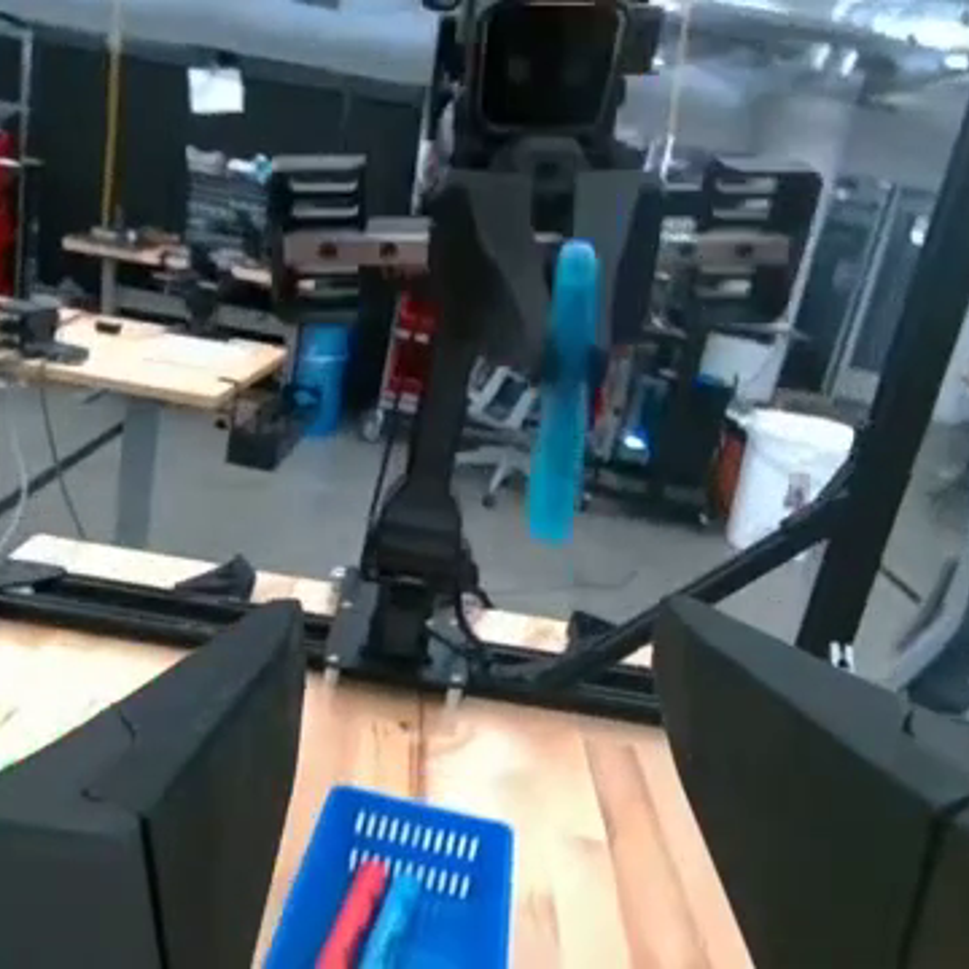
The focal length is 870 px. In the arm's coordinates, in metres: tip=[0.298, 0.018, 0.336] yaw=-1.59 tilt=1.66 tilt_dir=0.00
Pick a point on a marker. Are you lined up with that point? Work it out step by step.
Marker: pixel (563, 391)
Going straight down, the gripper lands: below the image
Offset right in the image ≈ 0.028 m
Offset up in the image ≈ 0.133 m
Image right, in the arm's axes = (cos(yaw), sin(yaw)) = (cos(-1.59), sin(-1.59)) = (-0.019, -1.000)
Image up, in the arm's axes = (-sin(yaw), cos(yaw)) = (1.000, -0.019)
Move = offset right × image right + offset up × image up = 0.028 × (-0.019, -1.000) + 0.133 × (1.000, -0.019) = (0.132, -0.031) m
Goal = tip + move = (0.298, 0.018) + (0.132, -0.031) = (0.430, -0.013) m
Distance to move = √(0.132² + (-0.031)²) = 0.136 m
Lined up (within 0.02 m)? 0.136 ≥ 0.02, so no
